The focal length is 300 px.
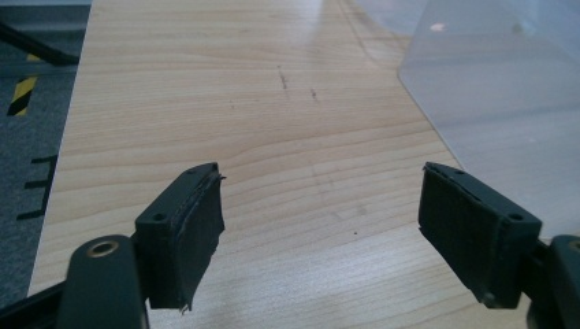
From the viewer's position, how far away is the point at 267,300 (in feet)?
0.46

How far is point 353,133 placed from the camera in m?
0.21

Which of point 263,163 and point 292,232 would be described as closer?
point 292,232

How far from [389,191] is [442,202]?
9.6cm

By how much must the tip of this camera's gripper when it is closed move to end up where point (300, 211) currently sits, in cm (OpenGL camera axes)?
(-0.4, -1.9, -5.5)

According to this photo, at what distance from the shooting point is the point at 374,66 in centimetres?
26.3

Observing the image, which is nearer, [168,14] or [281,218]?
[281,218]

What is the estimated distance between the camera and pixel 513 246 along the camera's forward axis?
0.07 m

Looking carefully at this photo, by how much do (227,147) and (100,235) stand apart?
8.4 cm

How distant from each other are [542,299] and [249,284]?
11.2 cm

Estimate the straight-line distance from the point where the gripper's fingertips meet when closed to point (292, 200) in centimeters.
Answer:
6.1

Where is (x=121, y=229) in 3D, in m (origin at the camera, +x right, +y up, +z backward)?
(-0.086, -0.033, -0.151)

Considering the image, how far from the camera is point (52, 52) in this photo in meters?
0.93

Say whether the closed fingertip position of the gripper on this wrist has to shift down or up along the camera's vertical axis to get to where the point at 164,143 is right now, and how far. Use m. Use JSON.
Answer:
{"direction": "up", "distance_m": 0.021}

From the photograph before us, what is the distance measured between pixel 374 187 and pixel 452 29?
117 mm

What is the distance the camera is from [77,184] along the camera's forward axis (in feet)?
0.54

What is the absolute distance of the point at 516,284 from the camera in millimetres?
70

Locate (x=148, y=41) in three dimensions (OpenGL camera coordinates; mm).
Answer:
(-119, 103, -247)

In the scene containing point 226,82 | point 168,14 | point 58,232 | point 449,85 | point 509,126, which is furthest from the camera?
point 168,14

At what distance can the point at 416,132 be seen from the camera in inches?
8.65

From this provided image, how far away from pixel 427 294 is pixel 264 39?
0.23m

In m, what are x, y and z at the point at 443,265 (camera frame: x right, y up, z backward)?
(0.083, -0.054, -0.159)

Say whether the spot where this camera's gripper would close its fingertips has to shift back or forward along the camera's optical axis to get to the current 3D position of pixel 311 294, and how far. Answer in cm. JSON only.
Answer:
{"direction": "forward", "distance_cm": 2.9}

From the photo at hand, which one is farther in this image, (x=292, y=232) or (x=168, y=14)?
(x=168, y=14)

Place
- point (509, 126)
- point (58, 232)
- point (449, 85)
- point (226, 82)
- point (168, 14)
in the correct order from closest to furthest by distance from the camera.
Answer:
point (58, 232), point (509, 126), point (449, 85), point (226, 82), point (168, 14)

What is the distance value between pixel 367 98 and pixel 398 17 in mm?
151

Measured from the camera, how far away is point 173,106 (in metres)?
0.21
